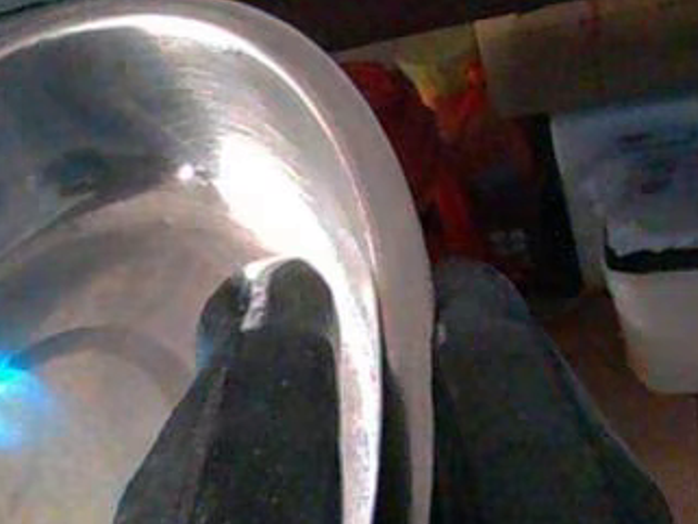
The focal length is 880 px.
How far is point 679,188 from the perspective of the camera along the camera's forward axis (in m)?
0.970

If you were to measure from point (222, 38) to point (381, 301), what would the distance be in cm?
6.2

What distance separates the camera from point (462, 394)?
0.071 meters

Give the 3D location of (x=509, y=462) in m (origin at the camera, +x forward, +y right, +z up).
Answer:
(0.065, 0.012, -0.015)

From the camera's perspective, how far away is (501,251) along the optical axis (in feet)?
4.109

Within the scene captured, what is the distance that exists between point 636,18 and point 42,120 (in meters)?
0.954

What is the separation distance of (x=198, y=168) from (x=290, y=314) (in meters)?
0.079

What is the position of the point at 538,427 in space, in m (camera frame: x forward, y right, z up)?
(0.067, 0.014, -0.012)

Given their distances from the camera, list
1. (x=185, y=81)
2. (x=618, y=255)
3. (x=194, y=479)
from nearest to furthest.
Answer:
(x=194, y=479)
(x=185, y=81)
(x=618, y=255)

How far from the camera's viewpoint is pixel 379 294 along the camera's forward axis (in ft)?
0.281

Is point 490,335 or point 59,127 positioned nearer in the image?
point 490,335

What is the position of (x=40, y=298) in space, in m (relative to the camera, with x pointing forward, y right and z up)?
(0.174, -0.062, -0.008)

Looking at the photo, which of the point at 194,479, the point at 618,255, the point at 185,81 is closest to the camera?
the point at 194,479

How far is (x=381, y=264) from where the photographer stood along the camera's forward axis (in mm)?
88

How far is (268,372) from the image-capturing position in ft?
0.235

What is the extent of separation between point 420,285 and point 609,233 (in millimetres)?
901

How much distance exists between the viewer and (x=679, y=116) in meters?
1.028

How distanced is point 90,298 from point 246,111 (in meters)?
0.056

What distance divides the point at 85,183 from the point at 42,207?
0.013 metres

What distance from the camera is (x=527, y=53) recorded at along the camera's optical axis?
1058 millimetres

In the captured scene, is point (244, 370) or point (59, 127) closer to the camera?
point (244, 370)

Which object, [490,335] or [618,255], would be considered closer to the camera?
[490,335]

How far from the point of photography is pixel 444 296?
8.4cm
